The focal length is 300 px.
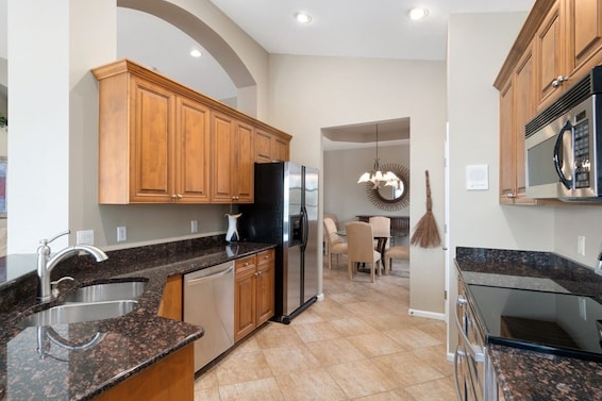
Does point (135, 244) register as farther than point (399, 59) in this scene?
No

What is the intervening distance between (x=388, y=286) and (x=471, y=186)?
2790 mm

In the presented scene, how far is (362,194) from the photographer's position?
7.99 metres

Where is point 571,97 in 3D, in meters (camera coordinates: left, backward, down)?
(-0.95, -1.11, -0.36)

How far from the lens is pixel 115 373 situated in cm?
75

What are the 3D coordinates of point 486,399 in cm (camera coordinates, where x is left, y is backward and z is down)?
(-68, -112, 74)

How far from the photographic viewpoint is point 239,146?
126 inches

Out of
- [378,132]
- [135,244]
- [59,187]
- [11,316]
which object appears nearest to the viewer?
[11,316]

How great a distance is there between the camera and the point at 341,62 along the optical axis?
13.3 feet

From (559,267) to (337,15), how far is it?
2.83 metres

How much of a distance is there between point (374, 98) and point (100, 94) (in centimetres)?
302

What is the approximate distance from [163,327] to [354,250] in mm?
4228

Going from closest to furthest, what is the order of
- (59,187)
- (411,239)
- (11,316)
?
(11,316), (59,187), (411,239)

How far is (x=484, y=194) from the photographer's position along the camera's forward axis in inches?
94.8

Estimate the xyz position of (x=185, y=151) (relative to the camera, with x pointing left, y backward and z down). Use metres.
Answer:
(0.98, -2.48, -0.41)

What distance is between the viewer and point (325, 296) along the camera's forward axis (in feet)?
14.1

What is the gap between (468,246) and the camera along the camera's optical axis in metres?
2.43

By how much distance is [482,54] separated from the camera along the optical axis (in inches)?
96.5

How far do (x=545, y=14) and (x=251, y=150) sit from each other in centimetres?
259

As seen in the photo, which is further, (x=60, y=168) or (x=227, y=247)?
(x=227, y=247)

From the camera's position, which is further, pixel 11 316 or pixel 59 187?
pixel 59 187

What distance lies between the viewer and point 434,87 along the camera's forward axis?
3.64 m

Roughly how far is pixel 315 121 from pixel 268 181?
4.33 feet
